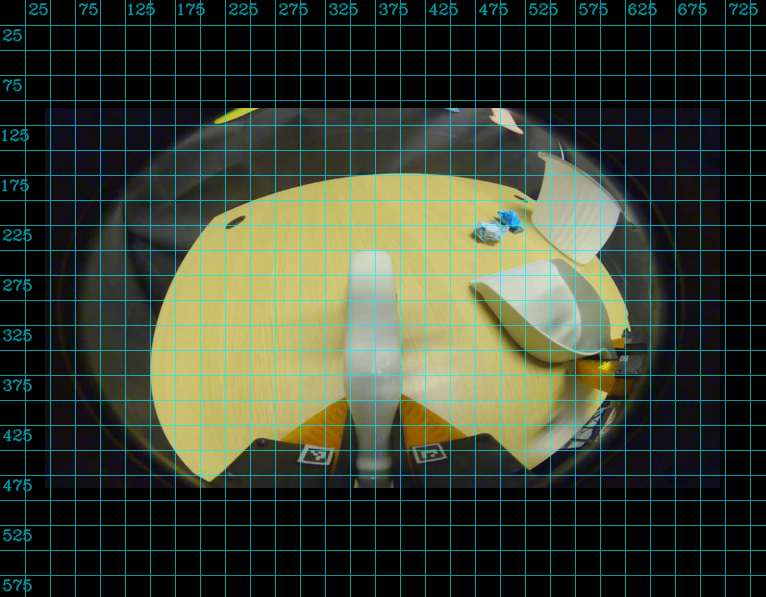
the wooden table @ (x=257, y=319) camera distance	0.18 m
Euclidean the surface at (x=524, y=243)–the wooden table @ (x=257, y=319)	0.44 m
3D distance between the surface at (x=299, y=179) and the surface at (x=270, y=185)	0.08 m
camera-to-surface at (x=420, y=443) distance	0.07 m
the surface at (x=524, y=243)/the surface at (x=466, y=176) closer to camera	the surface at (x=524, y=243)
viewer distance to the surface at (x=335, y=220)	0.28 m
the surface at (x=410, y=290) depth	0.21 m
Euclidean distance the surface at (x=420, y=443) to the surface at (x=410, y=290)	0.17 m
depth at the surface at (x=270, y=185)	0.39 m
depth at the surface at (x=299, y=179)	0.41 m
